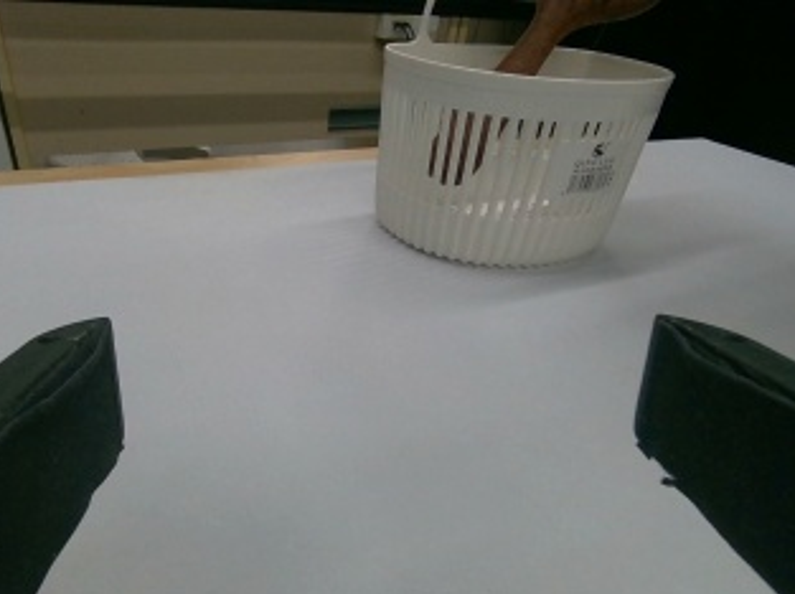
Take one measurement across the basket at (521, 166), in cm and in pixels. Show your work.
True span ≈ 14.0 cm
Opposite edges: (379, 133), (648, 133)
Span in the image = 648 - 379 = 269 px
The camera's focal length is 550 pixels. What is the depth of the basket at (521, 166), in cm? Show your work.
Distance from the camera = focal length × true span / span in the image = 550 × 14.0 / 269 = 28.6 cm
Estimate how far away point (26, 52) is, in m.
1.17
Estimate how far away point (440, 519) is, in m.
0.16
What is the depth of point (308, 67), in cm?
144.1
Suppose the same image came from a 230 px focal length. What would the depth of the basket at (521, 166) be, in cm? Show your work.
Distance from the camera = focal length × true span / span in the image = 230 × 14.0 / 269 = 12.0 cm
